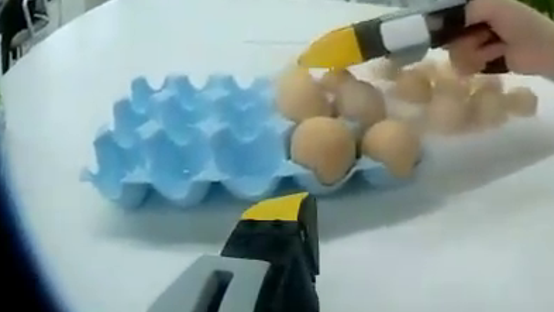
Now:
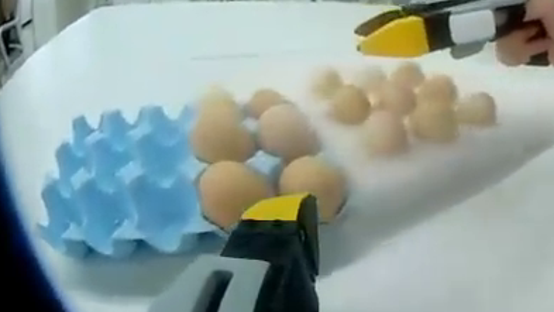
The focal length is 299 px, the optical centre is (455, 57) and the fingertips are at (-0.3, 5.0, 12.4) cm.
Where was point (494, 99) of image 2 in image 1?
[536, 97]
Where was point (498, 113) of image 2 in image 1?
[536, 111]
